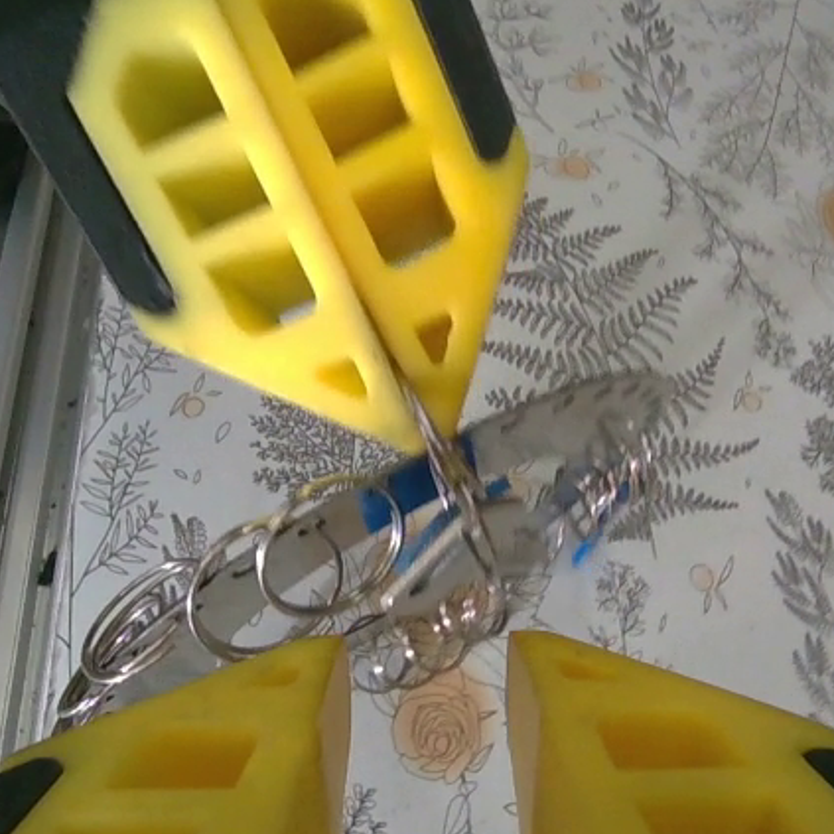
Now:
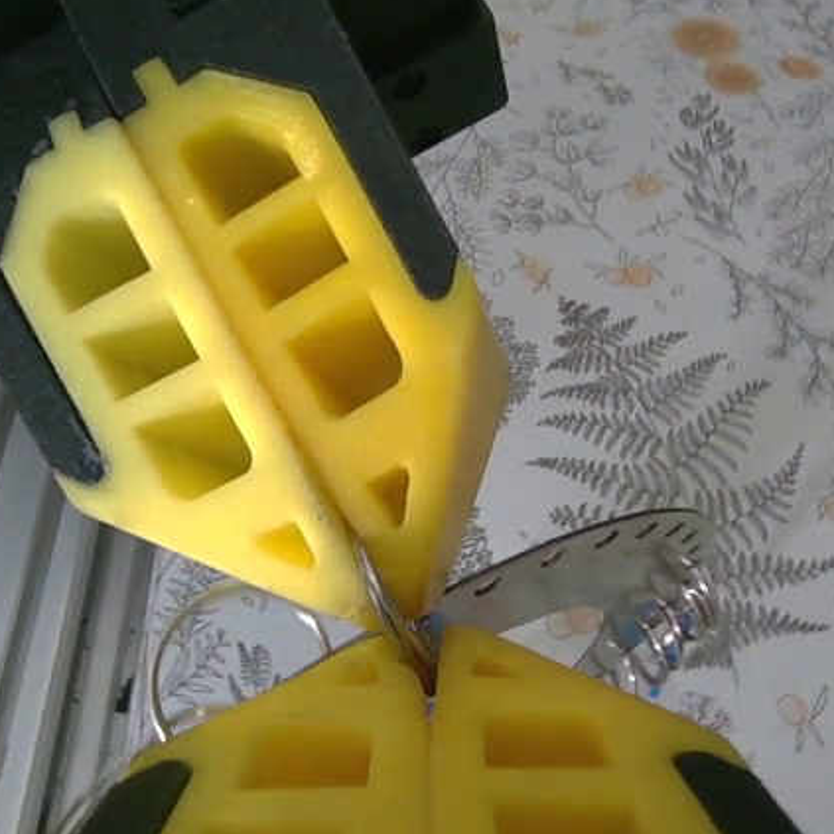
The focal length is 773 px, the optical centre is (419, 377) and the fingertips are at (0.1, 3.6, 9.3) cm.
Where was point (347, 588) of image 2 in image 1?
[394, 416]
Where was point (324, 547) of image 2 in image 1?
[377, 381]
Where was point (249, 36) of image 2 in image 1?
out of view
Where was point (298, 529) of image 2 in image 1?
[354, 364]
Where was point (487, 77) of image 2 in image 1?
out of view
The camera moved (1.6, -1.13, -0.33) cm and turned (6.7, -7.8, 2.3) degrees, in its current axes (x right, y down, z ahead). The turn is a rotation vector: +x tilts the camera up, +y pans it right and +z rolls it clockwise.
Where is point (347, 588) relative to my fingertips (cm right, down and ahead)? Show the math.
Match in image 1: (394, 416)
Lens distortion: small
With the camera's turn undone = (394, 416) rotated by (-6.7, 7.8, -2.3) degrees = (503, 507)
Disparity in x = 503 - 347 = 156 px
Pixels from centre = 503 - 419 = 84 px
Depth = (focal length * move right - pixels from centre * move ahead) / disparity = (773 * 1.6 - 84 * (-0.33)) / 156 = (1236.8 - (-27.72)) / 156 = 1264.52 / 156 = 8.1 cm
Right of the camera = (x - centre x) * depth / focal length = (347 - 419) * 8.1 / 773 = -0.8 cm
Down from the camera = (y - centre y) * depth / focal length = (588 - 377) * 8.1 / 773 = 2.2 cm
Offset = (right, down, depth) - fingertips = (-0.8, 2.2, 8.1) - (0.1, 3.6, 9.3) = (-0.9, -1.4, -1.2) cm
If I closed now, would that point be between the fingertips? maybe
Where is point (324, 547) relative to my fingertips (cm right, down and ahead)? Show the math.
Match in image 1: (377, 381)
Lens distortion: small
With the camera's turn undone = (377, 381) rotated by (-6.7, 7.8, -2.3) degrees = (485, 472)
Disparity in x = 485 - 324 = 161 px
Pixels from centre = 485 - 419 = 66 px
Depth = (focal length * move right - pixels from centre * move ahead) / disparity = (773 * 1.6 - 66 * (-0.33)) / 161 = (1236.8 - (-21.78)) / 161 = 1258.58 / 161 = 7.8 cm
Right of the camera = (x - centre x) * depth / focal length = (324 - 419) * 7.8 / 773 = -1.0 cm
Down from the camera = (y - centre y) * depth / focal length = (547 - 377) * 7.8 / 773 = 1.7 cm
Offset = (right, down, depth) - fingertips = (-1.0, 1.7, 7.8) - (0.1, 3.6, 9.3) = (-1.1, -1.9, -1.5) cm
If I closed now, would that point be between the fingertips? no
